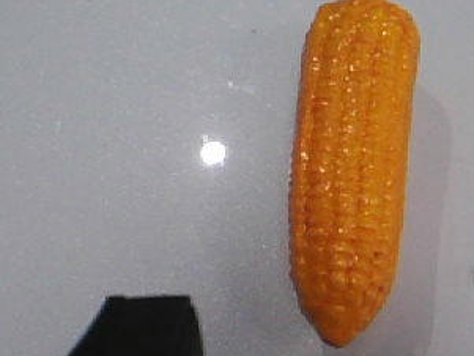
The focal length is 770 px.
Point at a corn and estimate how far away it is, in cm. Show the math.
Position in the image: (362, 41)
Edges: (291, 164), (406, 175)
Size in the image = √((406 − 291)² + (175 − 164)²) = 116 px
True size ≈ 4.1 cm
Depth = focal length × true size / size in the image = 770 × 4.1 / 116 = 27.2 cm
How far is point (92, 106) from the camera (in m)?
0.340
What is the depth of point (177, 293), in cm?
29.1
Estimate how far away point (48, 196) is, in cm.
31.8
